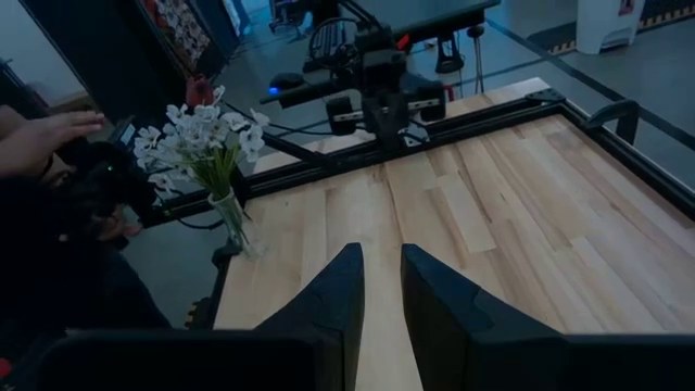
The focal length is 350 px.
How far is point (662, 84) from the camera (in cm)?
207.6
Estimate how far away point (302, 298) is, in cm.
7.0
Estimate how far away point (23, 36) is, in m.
2.83
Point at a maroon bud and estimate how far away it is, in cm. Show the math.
Pixel: (198, 89)
Edge pixels: (186, 92), (213, 89)
Size in the image = √((213 - 186)² + (92 - 89)²) = 27 px
True size ≈ 4.0 cm
Distance = focal length × true size / size in the image = 350 × 4.0 / 27 = 51.9 cm
